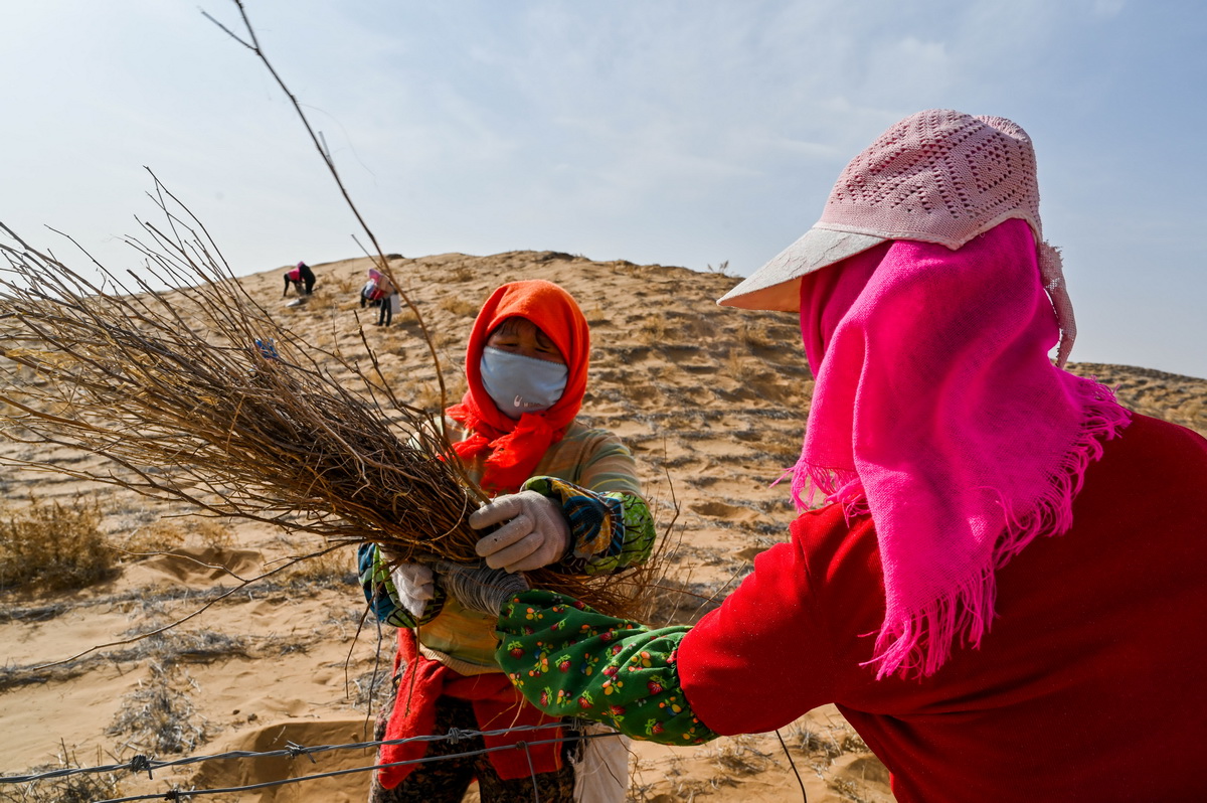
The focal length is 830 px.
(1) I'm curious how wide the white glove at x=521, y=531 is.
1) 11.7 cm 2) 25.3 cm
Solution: 1) 11.7 cm
